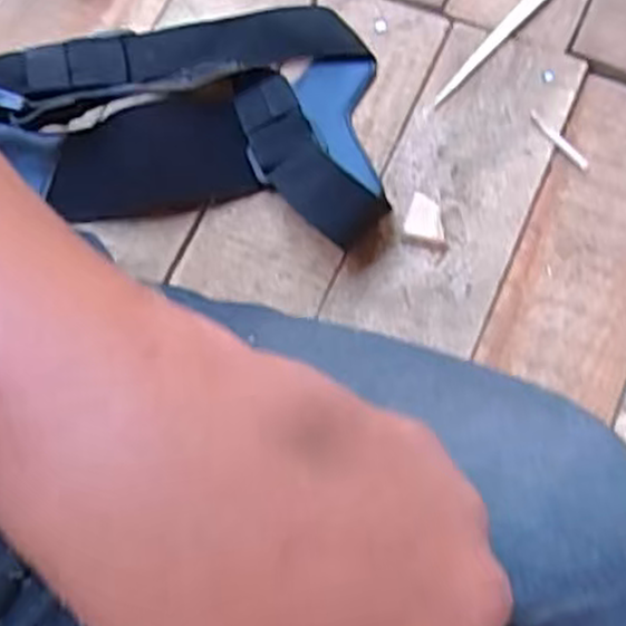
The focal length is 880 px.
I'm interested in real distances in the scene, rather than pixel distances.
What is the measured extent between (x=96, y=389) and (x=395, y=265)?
0.356m

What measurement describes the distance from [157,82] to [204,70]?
0.096 ft

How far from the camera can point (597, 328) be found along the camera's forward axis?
49.3 cm

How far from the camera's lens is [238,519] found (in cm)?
17.5

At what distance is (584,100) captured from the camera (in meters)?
0.528

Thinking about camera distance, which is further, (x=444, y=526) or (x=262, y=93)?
(x=262, y=93)

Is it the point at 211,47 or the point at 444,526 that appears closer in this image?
the point at 444,526

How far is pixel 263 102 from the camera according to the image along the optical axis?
0.535 meters

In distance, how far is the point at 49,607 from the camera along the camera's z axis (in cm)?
30.5

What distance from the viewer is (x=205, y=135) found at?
53.7 centimetres

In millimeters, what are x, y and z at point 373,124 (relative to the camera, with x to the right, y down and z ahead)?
(37, -118, 538)

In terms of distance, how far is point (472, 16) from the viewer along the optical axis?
55.0cm

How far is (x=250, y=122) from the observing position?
1.753 feet

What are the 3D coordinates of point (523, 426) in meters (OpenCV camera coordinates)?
(0.068, 0.037, 0.284)

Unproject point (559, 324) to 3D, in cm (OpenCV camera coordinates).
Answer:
(14.2, 0.7, 49.6)

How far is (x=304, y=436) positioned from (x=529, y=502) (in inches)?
4.17

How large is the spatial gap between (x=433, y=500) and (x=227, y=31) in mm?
430

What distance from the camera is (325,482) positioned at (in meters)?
0.188

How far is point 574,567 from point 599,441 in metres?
0.045

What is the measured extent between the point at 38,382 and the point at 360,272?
356mm
